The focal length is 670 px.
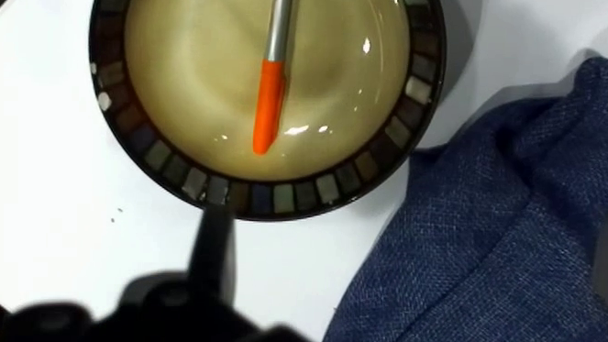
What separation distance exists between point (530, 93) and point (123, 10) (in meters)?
0.270

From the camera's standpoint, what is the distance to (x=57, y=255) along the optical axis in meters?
0.483

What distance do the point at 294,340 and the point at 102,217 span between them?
0.401m

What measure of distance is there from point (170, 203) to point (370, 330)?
0.569ft

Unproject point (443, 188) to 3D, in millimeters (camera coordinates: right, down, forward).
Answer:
(90, 11, 438)

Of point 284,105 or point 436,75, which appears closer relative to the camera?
point 436,75

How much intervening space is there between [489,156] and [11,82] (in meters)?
0.306

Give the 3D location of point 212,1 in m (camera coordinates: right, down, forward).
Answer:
(-0.056, -0.104, 0.407)

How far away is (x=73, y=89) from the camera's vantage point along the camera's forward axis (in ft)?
1.418

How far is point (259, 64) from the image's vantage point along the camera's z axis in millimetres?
424

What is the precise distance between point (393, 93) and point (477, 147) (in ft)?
0.210

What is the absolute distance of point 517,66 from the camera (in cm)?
44.7

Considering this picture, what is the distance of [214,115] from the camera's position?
1.400ft

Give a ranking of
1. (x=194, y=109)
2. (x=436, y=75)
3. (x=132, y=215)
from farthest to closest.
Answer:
(x=132, y=215), (x=194, y=109), (x=436, y=75)

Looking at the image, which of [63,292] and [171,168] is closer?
[171,168]

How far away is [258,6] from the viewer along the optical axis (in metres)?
0.410

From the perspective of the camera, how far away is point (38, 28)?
414 mm

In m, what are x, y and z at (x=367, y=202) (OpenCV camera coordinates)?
(0.045, 0.022, 0.480)

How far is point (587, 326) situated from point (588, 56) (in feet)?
0.586

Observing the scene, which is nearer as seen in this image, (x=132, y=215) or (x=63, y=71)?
(x=63, y=71)

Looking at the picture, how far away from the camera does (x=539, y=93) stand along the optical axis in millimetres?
456

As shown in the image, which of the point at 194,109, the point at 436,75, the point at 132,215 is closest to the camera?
the point at 436,75

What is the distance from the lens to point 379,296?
0.489 m
